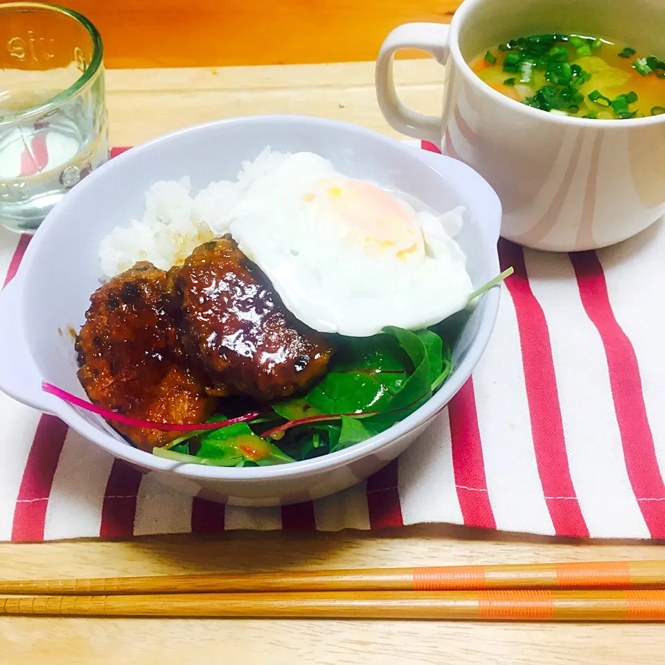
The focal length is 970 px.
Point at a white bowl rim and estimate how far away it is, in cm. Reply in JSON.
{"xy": [289, 467], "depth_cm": 30.2}
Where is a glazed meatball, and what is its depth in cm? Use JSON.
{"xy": [140, 357], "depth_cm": 35.6}
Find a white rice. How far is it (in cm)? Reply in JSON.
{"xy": [179, 219], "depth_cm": 40.5}
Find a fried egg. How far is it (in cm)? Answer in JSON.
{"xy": [349, 250], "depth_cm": 35.2}
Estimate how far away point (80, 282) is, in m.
0.38
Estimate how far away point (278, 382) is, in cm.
32.6
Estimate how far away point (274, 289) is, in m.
0.34
